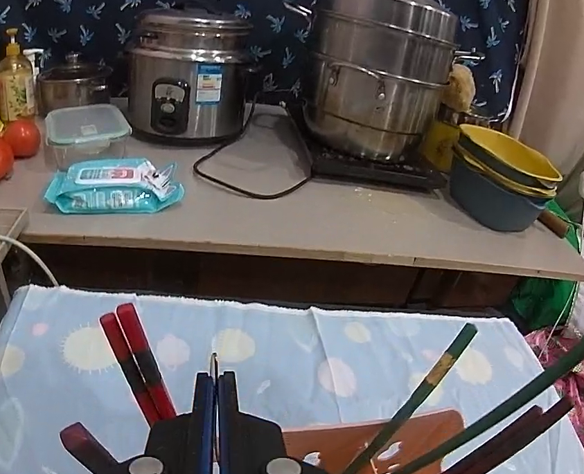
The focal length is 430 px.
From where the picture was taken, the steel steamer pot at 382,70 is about 27 inches away.
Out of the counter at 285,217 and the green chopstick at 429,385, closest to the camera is the green chopstick.
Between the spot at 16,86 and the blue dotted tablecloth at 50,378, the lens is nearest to the blue dotted tablecloth at 50,378.
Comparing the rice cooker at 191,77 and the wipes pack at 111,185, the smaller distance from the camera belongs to the wipes pack.
